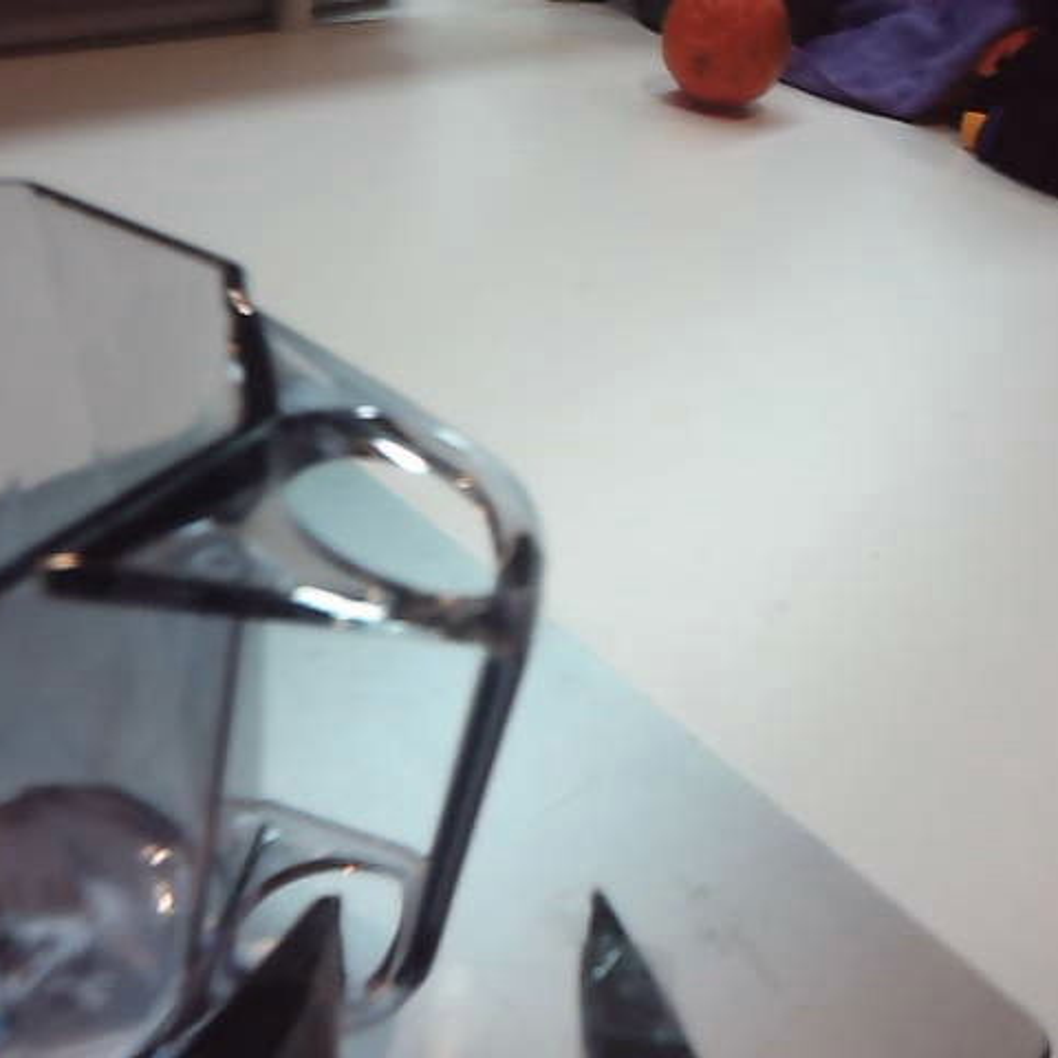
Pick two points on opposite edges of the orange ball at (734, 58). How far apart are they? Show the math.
Real span ≈ 7.5 cm
Endpoints: (662, 58), (787, 58)
Apparent span = 787 − 662 = 125 px
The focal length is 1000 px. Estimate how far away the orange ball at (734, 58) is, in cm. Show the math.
Depth = focal length × real span / apparent span = 1000 × 7.5 / 125 = 60.0 cm
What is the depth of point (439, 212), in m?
0.442
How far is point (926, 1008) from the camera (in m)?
0.168
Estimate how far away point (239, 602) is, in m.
0.080
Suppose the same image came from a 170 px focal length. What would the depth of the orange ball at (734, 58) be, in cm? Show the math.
Depth = focal length × real span / apparent span = 170 × 7.5 / 125 = 10.2 cm
